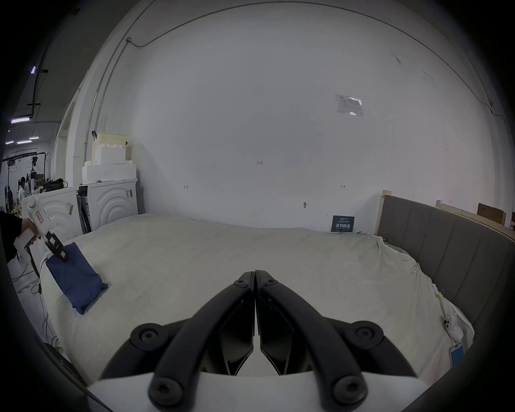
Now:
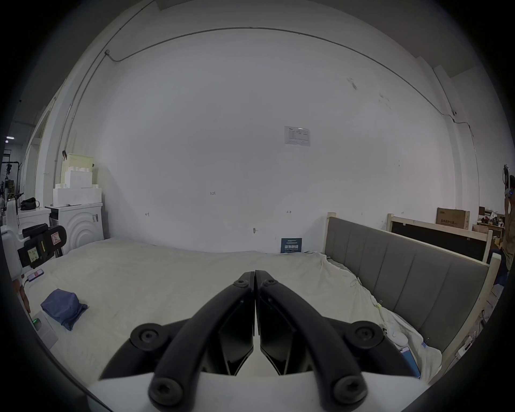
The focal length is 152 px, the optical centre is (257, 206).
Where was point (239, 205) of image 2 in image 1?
[289, 176]
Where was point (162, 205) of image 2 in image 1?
[203, 176]
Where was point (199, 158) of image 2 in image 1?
[244, 126]
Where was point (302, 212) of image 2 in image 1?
[356, 188]
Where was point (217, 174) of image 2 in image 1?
[264, 142]
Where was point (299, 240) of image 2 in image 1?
[352, 218]
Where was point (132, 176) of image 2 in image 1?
[169, 149]
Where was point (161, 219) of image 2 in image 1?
[201, 192]
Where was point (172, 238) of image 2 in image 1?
[213, 211]
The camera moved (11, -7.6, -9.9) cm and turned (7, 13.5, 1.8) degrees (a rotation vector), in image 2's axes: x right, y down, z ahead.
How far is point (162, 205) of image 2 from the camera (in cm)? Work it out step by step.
Same point in image 1: (203, 176)
Lens distortion: too large to triangulate
Estimated depth ≈ 116.1 cm
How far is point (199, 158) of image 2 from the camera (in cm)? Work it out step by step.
Same point in image 1: (244, 126)
Lens distortion: too large to triangulate
Estimated depth ≈ 115.2 cm
